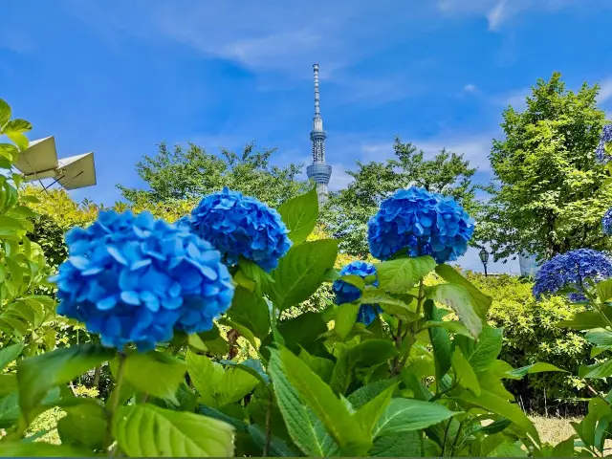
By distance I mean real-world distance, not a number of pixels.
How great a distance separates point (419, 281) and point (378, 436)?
501 millimetres

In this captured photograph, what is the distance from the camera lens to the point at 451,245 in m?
1.30

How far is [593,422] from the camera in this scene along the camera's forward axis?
1.23 m

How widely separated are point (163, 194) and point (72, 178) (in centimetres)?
1301

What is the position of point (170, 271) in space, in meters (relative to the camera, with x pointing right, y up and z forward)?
(-0.16, -0.05, 0.62)

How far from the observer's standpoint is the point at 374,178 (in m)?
22.1

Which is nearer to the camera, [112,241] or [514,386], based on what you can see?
[112,241]

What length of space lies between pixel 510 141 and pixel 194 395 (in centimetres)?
1443

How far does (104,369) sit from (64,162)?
5.92 m

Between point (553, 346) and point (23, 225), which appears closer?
point (23, 225)

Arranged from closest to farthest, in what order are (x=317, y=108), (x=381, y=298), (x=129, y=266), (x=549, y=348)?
(x=129, y=266) → (x=381, y=298) → (x=549, y=348) → (x=317, y=108)

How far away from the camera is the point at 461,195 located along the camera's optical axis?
825 inches

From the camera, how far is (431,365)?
1205 millimetres

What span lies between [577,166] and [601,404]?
13.4 metres

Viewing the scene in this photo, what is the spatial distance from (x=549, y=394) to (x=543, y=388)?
0.29 feet

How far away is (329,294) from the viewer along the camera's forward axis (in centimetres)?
611

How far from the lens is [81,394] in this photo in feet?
12.2

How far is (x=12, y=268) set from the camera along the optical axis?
1.75 m

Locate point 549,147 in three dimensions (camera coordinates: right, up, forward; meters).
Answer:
(5.86, 1.97, 12.74)

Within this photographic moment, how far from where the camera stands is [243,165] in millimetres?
22875

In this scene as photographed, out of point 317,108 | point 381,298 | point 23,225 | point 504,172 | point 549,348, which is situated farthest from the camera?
point 317,108

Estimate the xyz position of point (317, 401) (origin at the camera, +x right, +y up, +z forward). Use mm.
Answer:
(14, -197, 608)

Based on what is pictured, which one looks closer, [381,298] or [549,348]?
[381,298]
